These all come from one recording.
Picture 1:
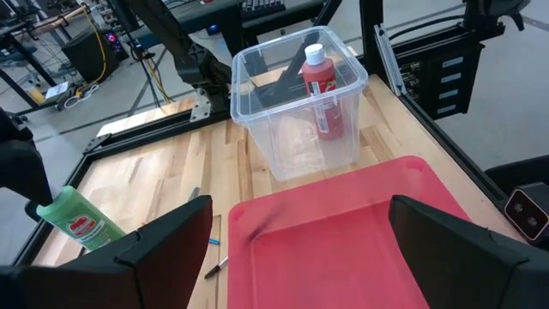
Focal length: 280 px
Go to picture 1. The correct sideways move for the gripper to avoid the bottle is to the right.
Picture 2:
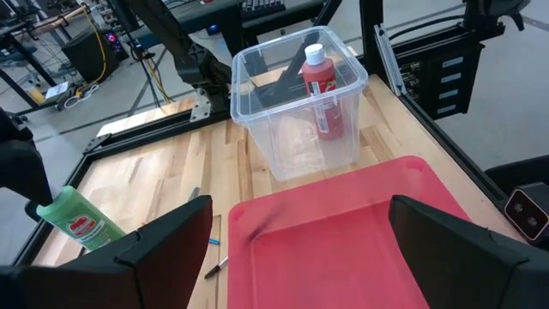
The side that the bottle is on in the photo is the left.
